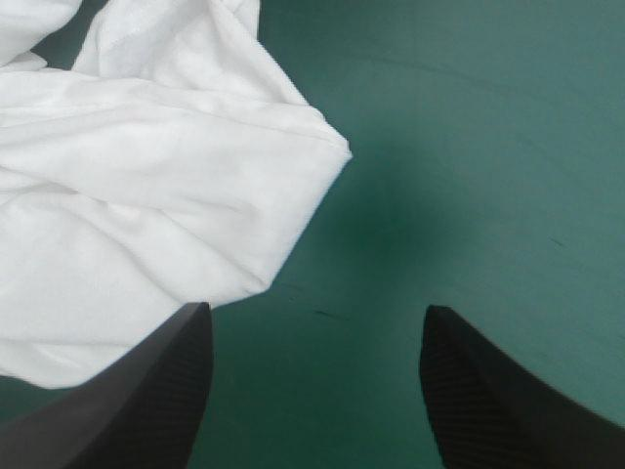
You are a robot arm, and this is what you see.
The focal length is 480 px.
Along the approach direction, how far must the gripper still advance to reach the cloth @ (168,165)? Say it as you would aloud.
eleven centimetres
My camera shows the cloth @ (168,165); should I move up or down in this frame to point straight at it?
up
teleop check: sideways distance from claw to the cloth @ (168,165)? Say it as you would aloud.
seven centimetres left
